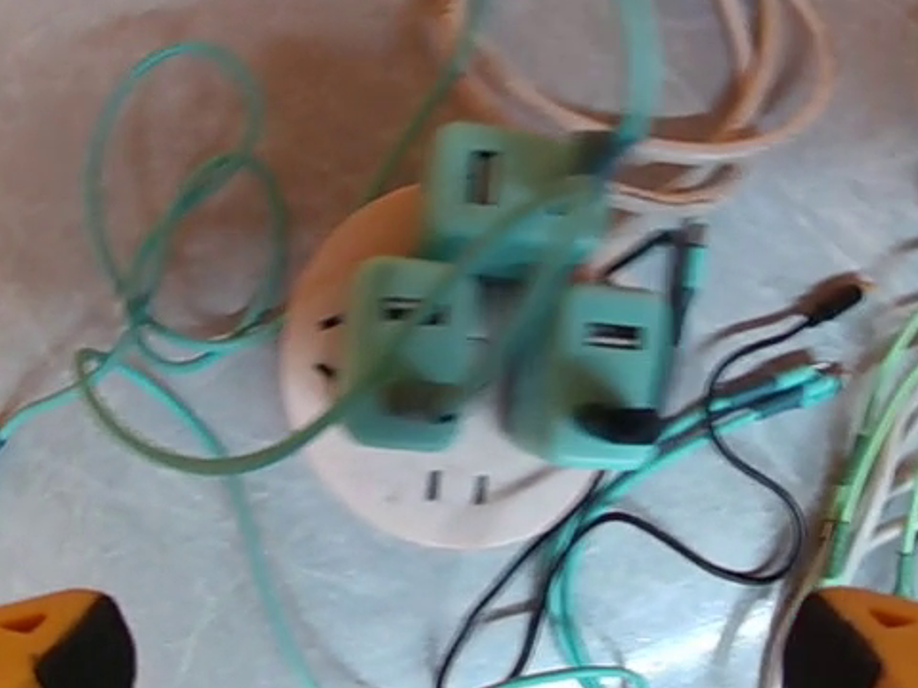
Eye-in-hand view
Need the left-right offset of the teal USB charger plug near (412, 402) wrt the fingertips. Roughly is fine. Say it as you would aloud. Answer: left: one centimetre
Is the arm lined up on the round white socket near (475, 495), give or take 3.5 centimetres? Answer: no
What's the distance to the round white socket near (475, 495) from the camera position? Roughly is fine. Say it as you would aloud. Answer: twenty-one centimetres
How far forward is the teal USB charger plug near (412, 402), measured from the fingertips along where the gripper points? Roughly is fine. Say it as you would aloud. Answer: seven centimetres
